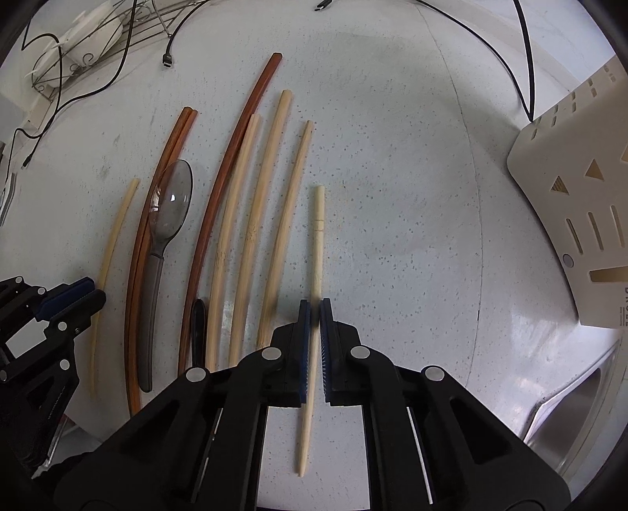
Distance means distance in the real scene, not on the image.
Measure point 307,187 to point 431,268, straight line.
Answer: 8.8 cm
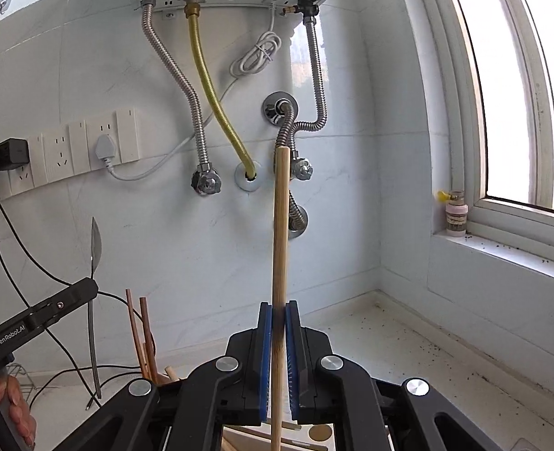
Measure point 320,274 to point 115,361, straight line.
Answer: 46.6 cm
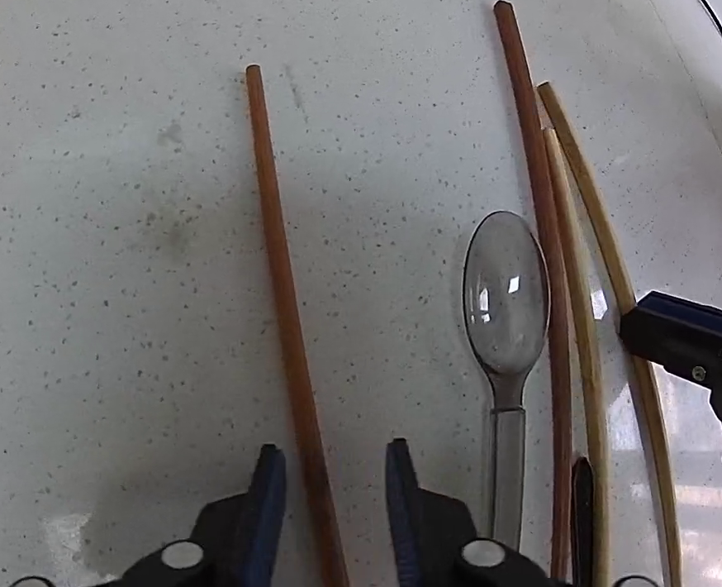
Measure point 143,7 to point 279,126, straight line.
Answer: 7.0 cm
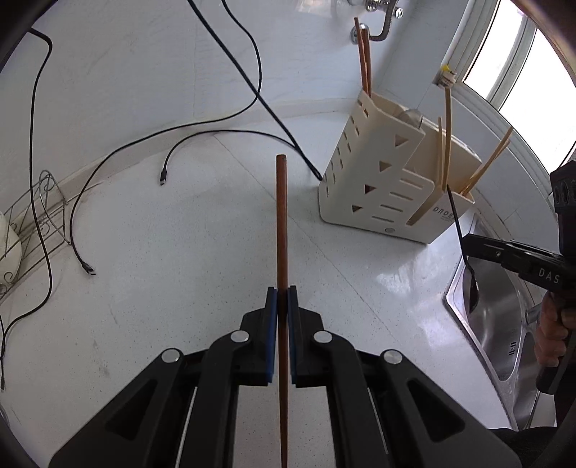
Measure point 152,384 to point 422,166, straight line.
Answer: 33.0 cm
